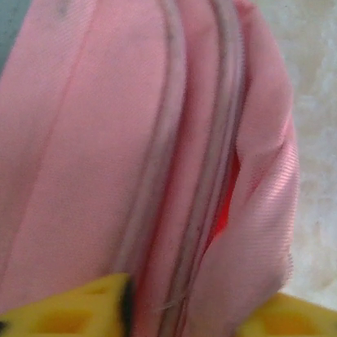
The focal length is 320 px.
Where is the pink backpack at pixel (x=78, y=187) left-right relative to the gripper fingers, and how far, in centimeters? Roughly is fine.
Should be 4 cm left.

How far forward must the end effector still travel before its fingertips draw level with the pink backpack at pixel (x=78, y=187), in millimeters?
Looks like 32 mm.

